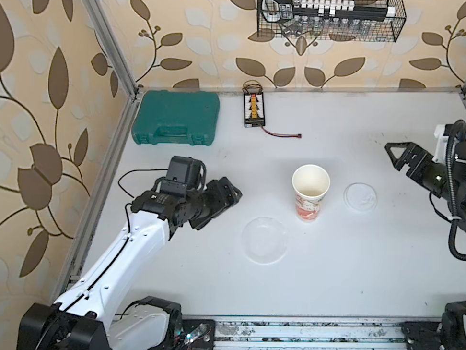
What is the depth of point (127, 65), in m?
1.201
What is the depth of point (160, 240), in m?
0.559
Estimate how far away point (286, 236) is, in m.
0.909
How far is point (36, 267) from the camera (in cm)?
80.9
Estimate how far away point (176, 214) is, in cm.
59.7
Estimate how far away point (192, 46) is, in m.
1.142
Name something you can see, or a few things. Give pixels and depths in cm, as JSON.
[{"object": "white black connector strip", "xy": [312, 5], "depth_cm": 83.0}]
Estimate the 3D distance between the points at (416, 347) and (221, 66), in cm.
94.1
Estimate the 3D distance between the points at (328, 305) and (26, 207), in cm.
70.5
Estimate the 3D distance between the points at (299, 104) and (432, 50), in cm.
46.5
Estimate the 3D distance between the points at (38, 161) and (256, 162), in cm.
58.1
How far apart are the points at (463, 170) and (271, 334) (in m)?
0.532
